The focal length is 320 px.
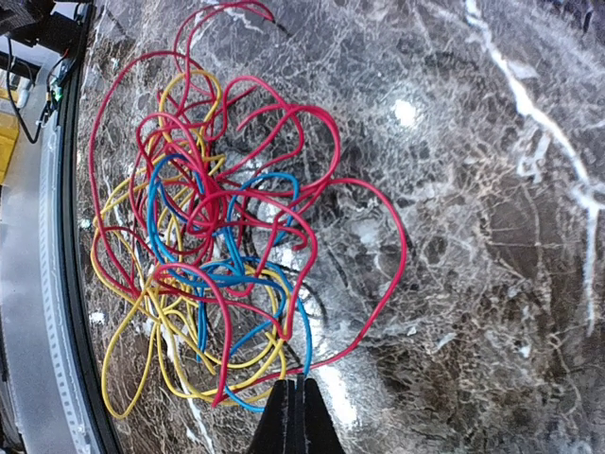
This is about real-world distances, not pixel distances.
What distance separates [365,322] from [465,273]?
0.043 meters

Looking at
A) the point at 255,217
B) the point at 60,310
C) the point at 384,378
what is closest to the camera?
the point at 384,378

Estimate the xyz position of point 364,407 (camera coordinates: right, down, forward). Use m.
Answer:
(0.029, 0.073, 0.117)

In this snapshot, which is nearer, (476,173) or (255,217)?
(476,173)

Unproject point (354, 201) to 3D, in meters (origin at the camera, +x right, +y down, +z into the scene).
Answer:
(0.025, -0.011, 0.131)

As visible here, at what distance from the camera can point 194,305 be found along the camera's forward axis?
16.6 cm

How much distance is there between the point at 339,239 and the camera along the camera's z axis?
0.435ft

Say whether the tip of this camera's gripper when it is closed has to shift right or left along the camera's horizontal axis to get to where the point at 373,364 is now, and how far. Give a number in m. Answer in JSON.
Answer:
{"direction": "right", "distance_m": 0.031}

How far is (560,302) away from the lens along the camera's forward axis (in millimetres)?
86

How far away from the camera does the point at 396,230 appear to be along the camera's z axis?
0.121m

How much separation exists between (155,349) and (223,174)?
11.9 centimetres

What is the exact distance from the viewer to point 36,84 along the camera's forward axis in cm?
54.1

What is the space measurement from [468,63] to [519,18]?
0.038m

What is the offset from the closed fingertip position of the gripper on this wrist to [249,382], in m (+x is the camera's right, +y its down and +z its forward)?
(-0.021, 0.021, 0.046)

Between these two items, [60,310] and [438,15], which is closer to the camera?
[438,15]

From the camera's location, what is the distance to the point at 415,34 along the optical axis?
4.91 inches

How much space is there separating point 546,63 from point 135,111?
0.905 feet

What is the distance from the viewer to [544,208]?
0.303 ft

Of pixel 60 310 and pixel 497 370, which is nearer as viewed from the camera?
pixel 497 370

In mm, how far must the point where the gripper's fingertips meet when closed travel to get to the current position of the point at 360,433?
49

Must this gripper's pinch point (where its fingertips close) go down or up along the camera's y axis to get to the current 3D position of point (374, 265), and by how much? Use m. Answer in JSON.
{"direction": "up", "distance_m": 0.037}

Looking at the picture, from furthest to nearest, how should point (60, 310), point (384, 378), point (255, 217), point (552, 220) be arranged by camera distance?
point (60, 310) > point (255, 217) > point (384, 378) > point (552, 220)

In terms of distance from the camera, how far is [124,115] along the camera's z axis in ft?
0.803

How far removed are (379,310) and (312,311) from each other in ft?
0.100

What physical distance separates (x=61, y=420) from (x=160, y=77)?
38.1 centimetres

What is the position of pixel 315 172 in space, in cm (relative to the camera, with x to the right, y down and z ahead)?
(1.0, -2.4, 14.3)

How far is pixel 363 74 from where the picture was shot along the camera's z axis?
0.136 m
